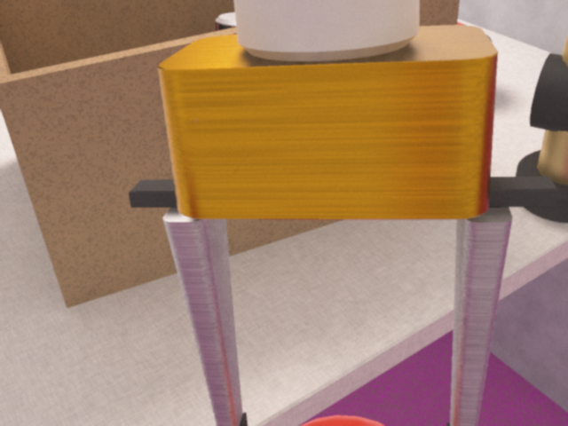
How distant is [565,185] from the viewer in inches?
26.14

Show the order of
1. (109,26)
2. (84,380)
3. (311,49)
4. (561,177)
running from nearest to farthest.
(311,49) < (84,380) < (561,177) < (109,26)

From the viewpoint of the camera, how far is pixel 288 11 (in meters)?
0.170

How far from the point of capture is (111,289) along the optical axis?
2.027 ft

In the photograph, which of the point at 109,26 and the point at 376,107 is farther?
the point at 109,26

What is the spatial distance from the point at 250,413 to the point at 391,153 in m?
0.372

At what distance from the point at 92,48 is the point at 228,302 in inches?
24.44

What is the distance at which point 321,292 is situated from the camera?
60.9cm

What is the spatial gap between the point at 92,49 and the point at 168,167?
0.288 metres

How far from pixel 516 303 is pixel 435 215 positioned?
1.164 m

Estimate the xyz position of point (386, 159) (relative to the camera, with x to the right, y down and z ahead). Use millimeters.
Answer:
(27, -14, 179)

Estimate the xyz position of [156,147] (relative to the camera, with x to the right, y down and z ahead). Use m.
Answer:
(-0.106, -0.054, 0.559)

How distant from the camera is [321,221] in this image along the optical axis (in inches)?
26.85

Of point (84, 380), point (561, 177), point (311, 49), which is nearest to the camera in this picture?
point (311, 49)

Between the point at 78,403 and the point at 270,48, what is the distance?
1.390ft

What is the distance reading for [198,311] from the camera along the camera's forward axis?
0.228 m

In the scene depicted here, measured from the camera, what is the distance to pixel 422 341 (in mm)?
580

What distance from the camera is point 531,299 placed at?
4.029ft

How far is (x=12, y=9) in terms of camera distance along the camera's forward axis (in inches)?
28.59

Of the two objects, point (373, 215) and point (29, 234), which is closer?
point (373, 215)

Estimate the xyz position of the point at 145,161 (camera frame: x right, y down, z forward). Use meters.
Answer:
(-0.115, -0.043, 0.562)

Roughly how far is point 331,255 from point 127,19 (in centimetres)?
37.4

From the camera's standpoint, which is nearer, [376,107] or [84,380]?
[376,107]
